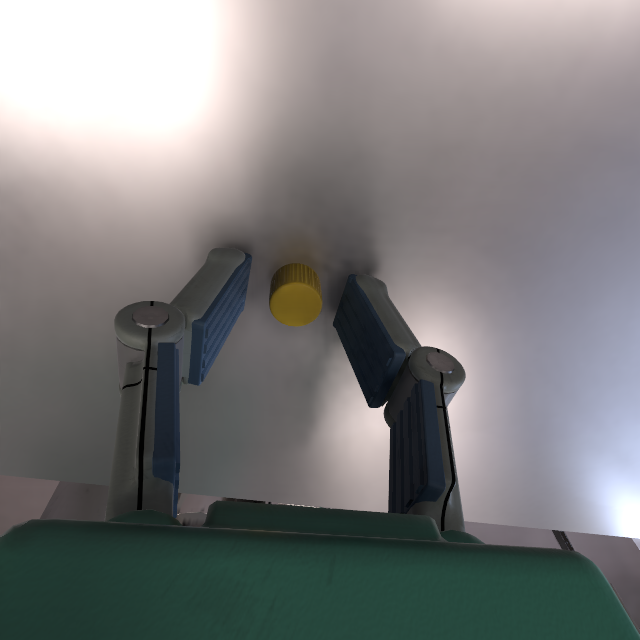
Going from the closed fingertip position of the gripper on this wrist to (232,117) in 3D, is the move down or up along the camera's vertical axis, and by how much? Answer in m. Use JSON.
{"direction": "up", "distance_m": 0.051}

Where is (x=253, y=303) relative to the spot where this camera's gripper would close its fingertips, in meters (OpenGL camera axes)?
(-0.016, 0.002, -0.014)

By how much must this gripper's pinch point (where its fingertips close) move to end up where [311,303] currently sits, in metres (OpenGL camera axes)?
(0.005, 0.001, 0.001)

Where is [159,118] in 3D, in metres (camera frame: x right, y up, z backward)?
(-0.044, 0.055, -0.104)

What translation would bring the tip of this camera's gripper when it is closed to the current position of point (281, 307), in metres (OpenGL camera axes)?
(-0.004, 0.000, 0.001)

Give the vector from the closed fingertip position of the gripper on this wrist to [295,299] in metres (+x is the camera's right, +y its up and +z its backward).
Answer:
(0.000, 0.002, 0.003)

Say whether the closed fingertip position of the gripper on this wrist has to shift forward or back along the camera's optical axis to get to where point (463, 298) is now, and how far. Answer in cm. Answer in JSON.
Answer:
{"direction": "forward", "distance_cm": 1.8}

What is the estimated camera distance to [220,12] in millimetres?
91

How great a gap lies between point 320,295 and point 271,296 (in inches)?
0.63

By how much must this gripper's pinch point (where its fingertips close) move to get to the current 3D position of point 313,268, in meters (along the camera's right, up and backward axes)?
(0.006, 0.014, -0.007)

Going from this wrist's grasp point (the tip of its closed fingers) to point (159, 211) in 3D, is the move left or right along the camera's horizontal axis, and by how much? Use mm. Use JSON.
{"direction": "left", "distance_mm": 42}

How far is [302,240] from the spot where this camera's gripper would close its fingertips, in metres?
0.022

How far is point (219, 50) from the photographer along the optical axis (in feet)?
0.314

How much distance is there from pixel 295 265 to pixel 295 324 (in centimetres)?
2.0

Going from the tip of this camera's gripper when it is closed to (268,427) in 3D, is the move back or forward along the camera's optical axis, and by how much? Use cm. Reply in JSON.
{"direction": "forward", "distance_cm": 5.6}

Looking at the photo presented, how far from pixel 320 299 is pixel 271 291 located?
0.017 meters

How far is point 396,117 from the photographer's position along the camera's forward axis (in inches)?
4.21

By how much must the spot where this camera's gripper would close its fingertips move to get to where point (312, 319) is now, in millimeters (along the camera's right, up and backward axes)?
(6, -4, -2)

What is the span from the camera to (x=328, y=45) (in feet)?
0.316

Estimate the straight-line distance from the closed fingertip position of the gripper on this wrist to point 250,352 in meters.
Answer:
0.038
